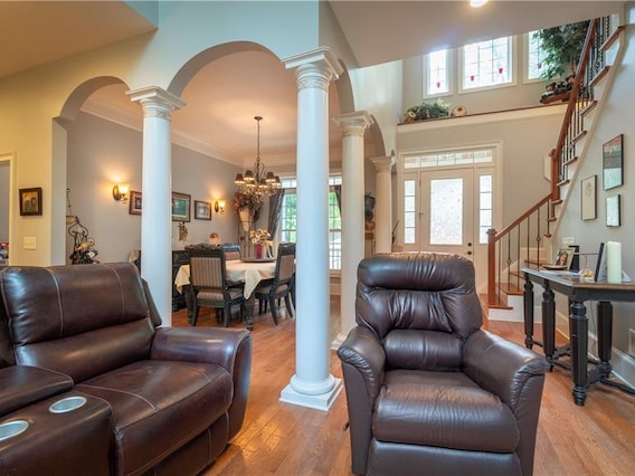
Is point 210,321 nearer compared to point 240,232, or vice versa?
point 210,321

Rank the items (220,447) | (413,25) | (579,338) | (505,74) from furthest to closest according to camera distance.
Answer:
1. (505,74)
2. (413,25)
3. (579,338)
4. (220,447)

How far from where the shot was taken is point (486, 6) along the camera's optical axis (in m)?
2.47

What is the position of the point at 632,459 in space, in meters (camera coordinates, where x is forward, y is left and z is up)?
(1.68, -1.62, -1.14)

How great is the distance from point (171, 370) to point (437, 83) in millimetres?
6907

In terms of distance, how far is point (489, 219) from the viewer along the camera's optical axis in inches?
222

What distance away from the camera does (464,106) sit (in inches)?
249

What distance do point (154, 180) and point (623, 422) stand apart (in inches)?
144

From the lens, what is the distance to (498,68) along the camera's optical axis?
20.5 ft

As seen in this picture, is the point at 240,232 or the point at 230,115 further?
the point at 240,232

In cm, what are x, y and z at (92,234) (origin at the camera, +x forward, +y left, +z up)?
(439, 294, 5)

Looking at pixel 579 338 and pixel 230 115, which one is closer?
pixel 579 338

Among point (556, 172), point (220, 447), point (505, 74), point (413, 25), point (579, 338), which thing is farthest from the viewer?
point (505, 74)

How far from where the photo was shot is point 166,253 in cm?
281

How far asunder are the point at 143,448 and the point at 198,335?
69 centimetres

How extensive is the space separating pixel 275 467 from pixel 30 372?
1.15m

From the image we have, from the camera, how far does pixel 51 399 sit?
118 cm

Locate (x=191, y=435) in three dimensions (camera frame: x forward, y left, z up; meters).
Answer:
(1.46, 0.55, -0.86)

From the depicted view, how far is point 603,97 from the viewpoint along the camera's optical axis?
2.92 metres

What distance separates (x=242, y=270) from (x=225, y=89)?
7.27ft

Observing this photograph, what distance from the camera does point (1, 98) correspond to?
361 centimetres

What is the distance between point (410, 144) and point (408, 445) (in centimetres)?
545

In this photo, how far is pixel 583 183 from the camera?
3.32 meters
